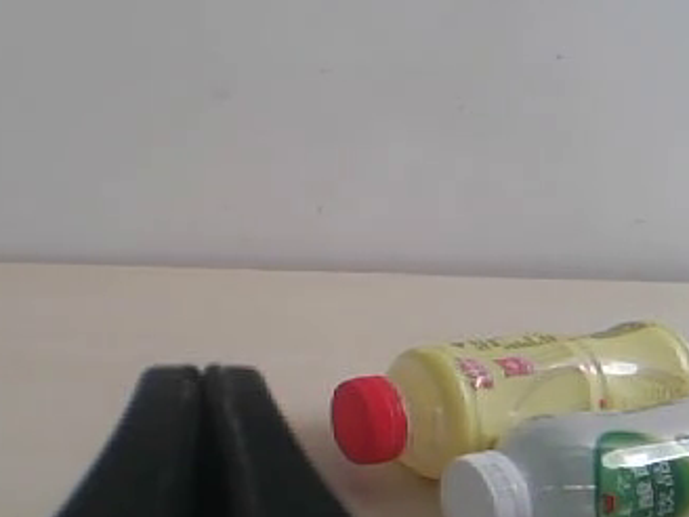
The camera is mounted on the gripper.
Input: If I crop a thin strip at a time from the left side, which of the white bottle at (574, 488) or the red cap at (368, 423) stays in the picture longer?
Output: The white bottle
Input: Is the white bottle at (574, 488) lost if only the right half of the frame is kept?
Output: No
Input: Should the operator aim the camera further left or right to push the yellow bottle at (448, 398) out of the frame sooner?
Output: Left
